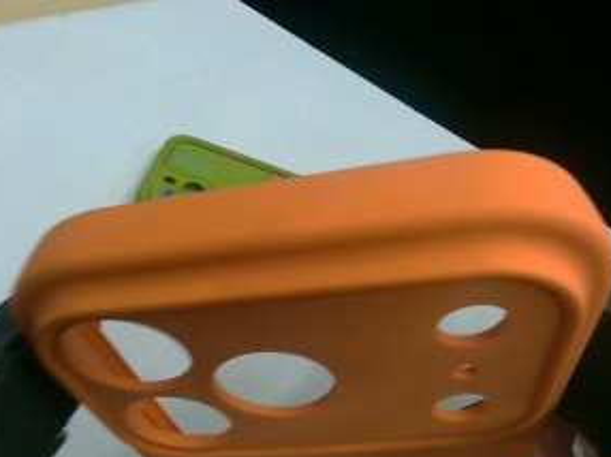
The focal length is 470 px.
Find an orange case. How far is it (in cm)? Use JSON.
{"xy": [321, 265], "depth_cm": 5.5}
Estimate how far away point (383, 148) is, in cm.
38.2
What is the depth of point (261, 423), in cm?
8.3
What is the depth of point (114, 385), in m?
0.077
